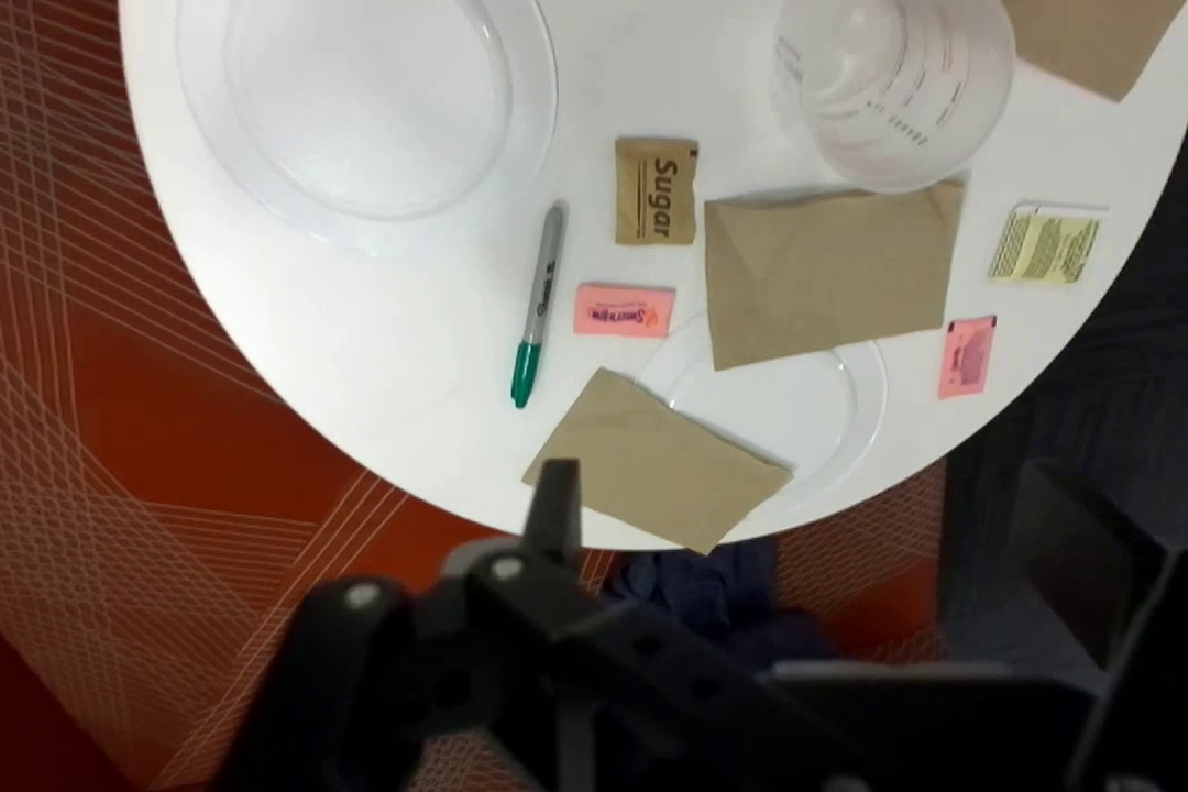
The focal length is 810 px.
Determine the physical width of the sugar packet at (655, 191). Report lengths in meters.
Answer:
0.045
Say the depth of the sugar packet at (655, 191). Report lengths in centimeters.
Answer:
47.0
